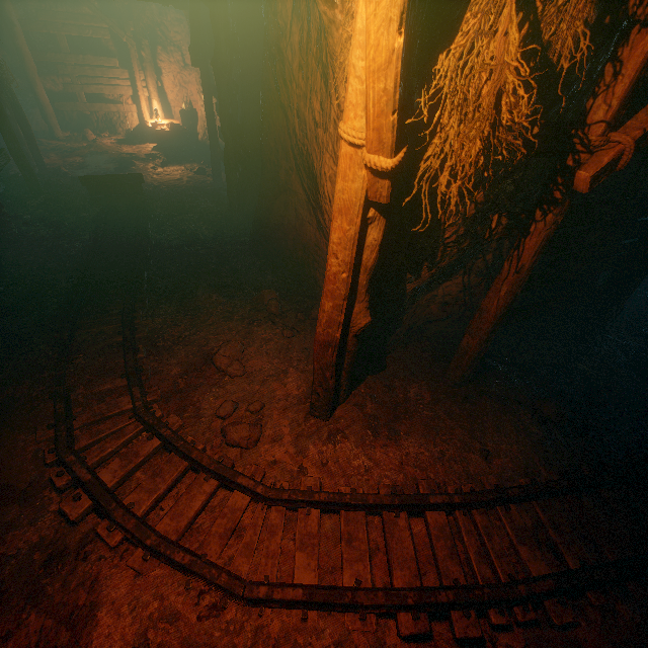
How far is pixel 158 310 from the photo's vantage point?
16.4ft

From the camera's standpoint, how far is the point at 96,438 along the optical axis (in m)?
3.36

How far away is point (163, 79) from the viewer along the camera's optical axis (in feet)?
39.5

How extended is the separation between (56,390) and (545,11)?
5149 mm

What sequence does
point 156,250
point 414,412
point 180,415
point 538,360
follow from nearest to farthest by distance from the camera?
point 180,415
point 414,412
point 538,360
point 156,250

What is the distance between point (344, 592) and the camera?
2.51m

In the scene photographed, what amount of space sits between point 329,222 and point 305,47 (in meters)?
1.86

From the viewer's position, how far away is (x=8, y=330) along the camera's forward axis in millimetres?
4445

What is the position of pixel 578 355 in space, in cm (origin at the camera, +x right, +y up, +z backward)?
(391, -49, -498)

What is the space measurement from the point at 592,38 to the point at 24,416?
582 centimetres

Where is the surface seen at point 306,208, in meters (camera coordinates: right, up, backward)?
(-0.28, 1.82, -5.09)

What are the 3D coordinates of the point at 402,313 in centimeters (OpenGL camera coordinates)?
(108, 15, -444)

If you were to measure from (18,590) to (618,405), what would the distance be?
670cm

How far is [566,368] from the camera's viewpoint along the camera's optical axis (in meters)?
4.88

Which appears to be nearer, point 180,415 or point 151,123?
point 180,415

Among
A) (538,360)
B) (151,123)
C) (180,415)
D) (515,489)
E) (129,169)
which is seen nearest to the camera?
(515,489)

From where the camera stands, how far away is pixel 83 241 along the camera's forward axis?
6328 mm

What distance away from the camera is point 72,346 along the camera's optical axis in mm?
4199

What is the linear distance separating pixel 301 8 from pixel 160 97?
1207 centimetres

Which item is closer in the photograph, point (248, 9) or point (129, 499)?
point (129, 499)

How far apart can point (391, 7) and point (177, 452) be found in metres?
3.70

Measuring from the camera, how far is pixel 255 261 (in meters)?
6.16

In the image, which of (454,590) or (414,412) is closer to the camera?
(454,590)
